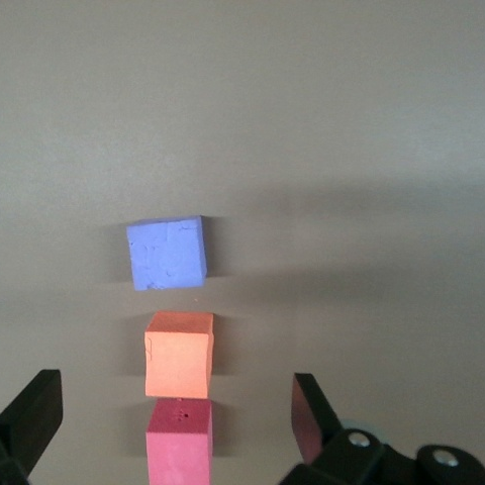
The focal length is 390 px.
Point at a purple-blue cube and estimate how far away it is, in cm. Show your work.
Position in the image: (166, 254)
Endpoints: (130, 257), (204, 251)
Size in pixels = √((204 − 130)² + (257 − 251)²) = 74 px
True size ≈ 6.5 cm
Depth = focal length × true size / size in pixels = 390 × 6.5 / 74 = 34.3 cm
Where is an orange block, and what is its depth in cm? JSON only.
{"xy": [178, 354], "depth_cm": 36.5}
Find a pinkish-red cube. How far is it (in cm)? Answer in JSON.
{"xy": [178, 451], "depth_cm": 37.6}
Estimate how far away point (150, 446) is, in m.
0.378
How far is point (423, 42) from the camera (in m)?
0.353
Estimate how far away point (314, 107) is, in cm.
36.9
